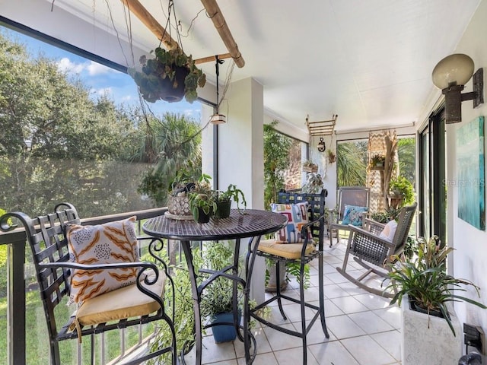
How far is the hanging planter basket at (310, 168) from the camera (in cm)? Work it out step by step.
Endpoints: (302, 168), (318, 168)
Physical span ≈ 33.7 cm
Apparent span = 318 - 302 = 16 px
Focal length ≈ 240 px
Distance from the camera = focal length * physical span / apparent span = 240 * 33.7 / 16 = 505.5 cm
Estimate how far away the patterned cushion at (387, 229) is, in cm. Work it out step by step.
Endpoints: (394, 219), (386, 240)
Physical span ≈ 26.7 cm
Apparent span = sqrt((394 - 386)^2 + (240 - 219)^2) = 22 px
Distance from the camera = focal length * physical span / apparent span = 240 * 26.7 / 22 = 291.3 cm
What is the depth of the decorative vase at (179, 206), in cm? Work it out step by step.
Endpoints: (167, 205), (190, 205)
Physical span ≈ 14.1 cm
Apparent span = 190 - 167 = 23 px
Distance from the camera = focal length * physical span / apparent span = 240 * 14.1 / 23 = 147.1 cm
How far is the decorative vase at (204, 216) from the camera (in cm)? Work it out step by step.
Endpoints: (194, 213), (213, 213)
Physical span ≈ 10.7 cm
Apparent span = 213 - 194 = 19 px
Distance from the camera = focal length * physical span / apparent span = 240 * 10.7 / 19 = 135.2 cm
